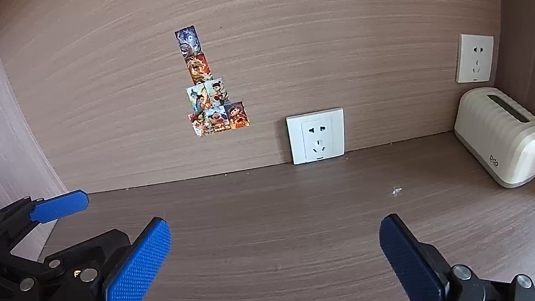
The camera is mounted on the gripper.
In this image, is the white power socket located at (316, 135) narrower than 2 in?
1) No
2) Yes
1
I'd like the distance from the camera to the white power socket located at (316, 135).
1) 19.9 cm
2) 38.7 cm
2
